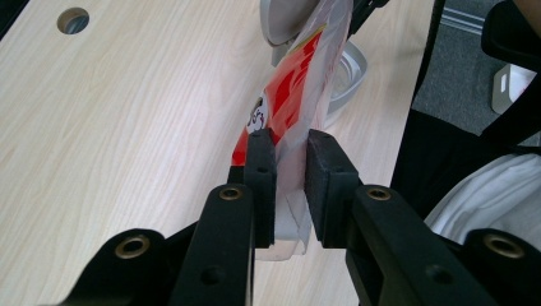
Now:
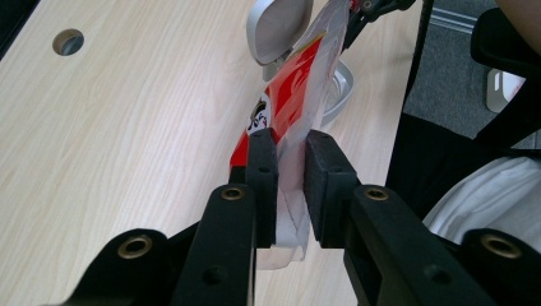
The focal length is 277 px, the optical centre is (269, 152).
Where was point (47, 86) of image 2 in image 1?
[51, 64]
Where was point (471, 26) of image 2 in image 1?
[478, 25]
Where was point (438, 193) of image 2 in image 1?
[443, 188]
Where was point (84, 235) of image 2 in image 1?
[84, 216]
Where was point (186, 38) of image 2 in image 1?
[194, 21]
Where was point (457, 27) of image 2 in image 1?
[465, 27]
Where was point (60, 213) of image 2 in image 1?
[60, 193]
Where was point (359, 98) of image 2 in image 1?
[368, 88]
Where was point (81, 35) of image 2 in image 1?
[86, 14]
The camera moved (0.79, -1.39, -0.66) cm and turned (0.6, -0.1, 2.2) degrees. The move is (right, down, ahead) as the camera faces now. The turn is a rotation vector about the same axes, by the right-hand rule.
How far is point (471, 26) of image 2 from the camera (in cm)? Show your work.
Match in image 1: (478, 25)
Lens distortion: small
With the camera's turn undone = (478, 25) rotated by (-0.6, 0.1, -2.2) degrees = (473, 20)
Disparity in y = 20 - 26 = -6 px, too small to triangulate
Depth ~ 112.2 cm
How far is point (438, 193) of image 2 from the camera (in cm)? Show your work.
Match in image 1: (443, 188)
Lens distortion: small
With the camera's turn undone = (443, 188) rotated by (-0.6, 0.1, -2.2) degrees = (445, 184)
Disparity in y = 184 - 193 = -9 px, too small to triangulate
Depth ~ 42.0 cm
